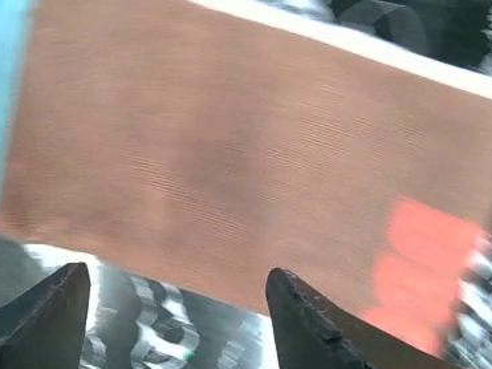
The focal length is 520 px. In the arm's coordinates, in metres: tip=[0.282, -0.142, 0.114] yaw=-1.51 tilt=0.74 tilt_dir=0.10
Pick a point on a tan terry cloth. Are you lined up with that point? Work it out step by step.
Tan terry cloth: at (199, 146)
Going straight down, the gripper lands at: (187, 236)
Error right in the image ~ 0.005 m
Error up in the image ~ 0.040 m
Image right, in the arm's axes = (cos(yaw), sin(yaw)) = (cos(-1.51), sin(-1.51)) = (0.061, -0.998)
Image up, in the arm's axes = (-sin(yaw), cos(yaw)) = (0.998, 0.061)
Move = error right * image right + error up * image up = 0.005 * (0.061, -0.998) + 0.040 * (0.998, 0.061) = (0.040, -0.003) m
New position = tip + move = (0.282, -0.142) + (0.040, -0.003) = (0.322, -0.145) m
Length of the move = sqrt(0.040**2 + (-0.003)**2) = 0.040 m
Lined up (within 0.02 m)? 0.040 >= 0.02, so no
